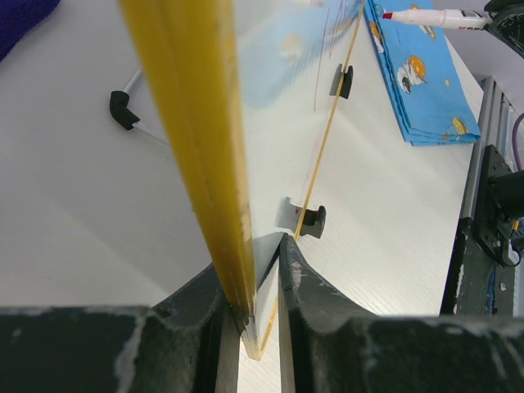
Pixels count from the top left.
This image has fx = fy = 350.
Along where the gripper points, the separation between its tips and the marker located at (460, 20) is 12.5 cm.
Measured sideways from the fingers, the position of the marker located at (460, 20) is 11.7 cm to the right.
